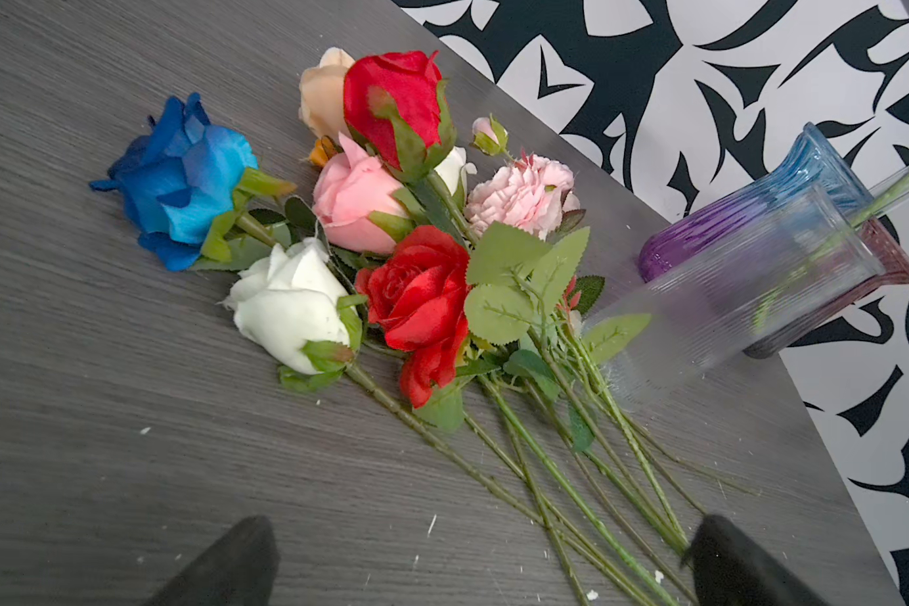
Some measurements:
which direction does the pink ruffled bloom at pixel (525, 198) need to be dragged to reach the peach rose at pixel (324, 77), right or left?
left

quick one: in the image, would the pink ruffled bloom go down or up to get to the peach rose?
up

